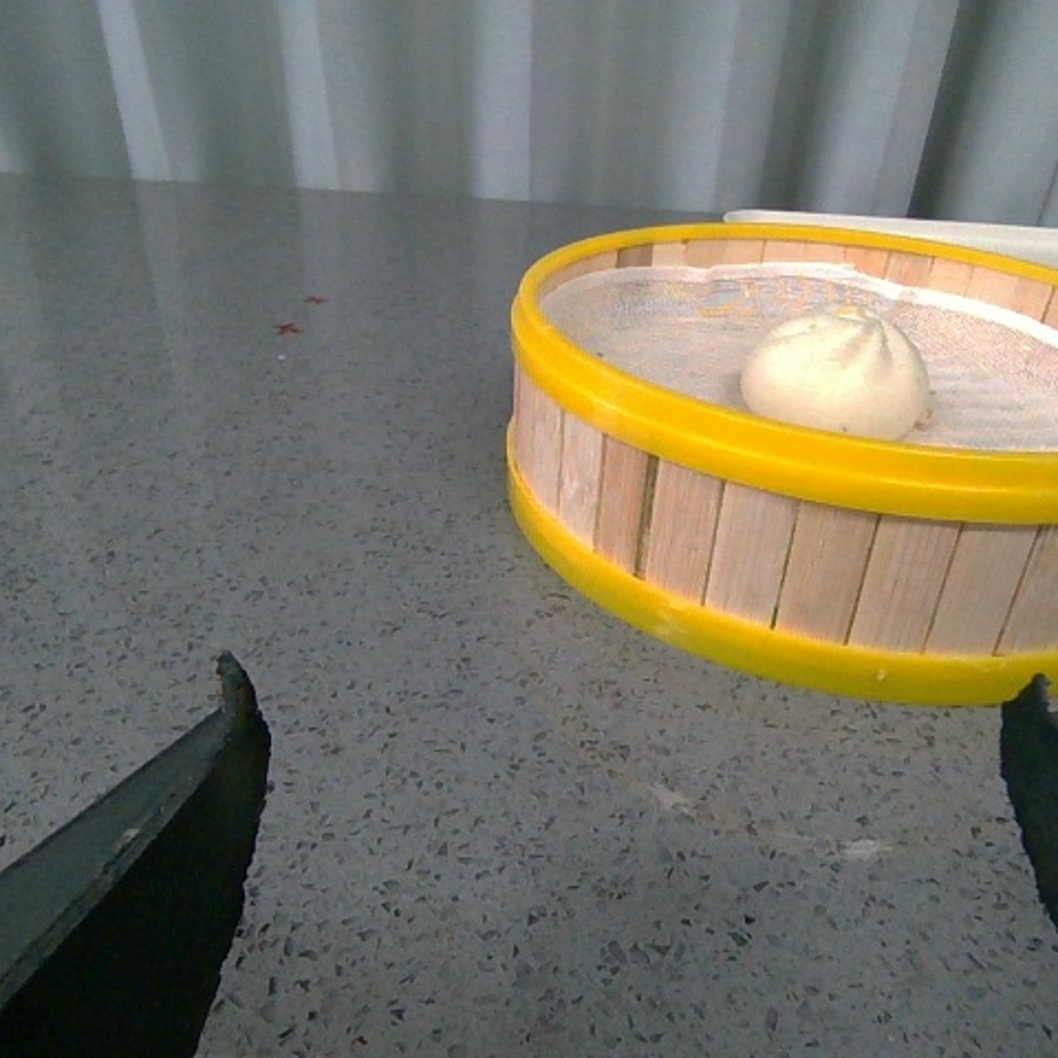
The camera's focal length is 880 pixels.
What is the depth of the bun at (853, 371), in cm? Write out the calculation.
True size ≈ 5.5 cm
Edges: (751, 355), (929, 384)
Size in the image = √((929 - 751)² + (384 - 355)²) = 180 px
Depth = focal length × true size / size in the image = 880 × 5.5 / 180 = 26.9 cm
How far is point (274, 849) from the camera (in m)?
0.171
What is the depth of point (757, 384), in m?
0.281
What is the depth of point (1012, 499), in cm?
18.7
